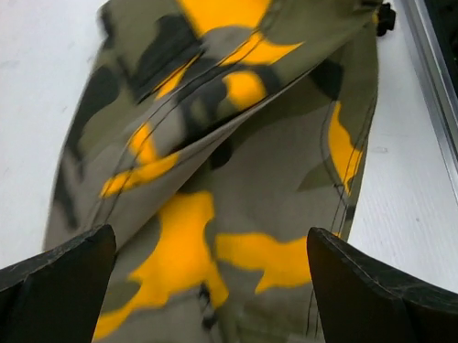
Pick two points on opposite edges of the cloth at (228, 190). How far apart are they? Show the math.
Physical size ≈ 22.7 cm
Endpoints: (60, 160), (352, 213)
Apparent size = √((352 - 60)² + (213 - 160)²) = 297 px
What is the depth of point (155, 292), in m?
0.236
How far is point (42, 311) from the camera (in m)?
0.093
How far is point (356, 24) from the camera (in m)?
0.172
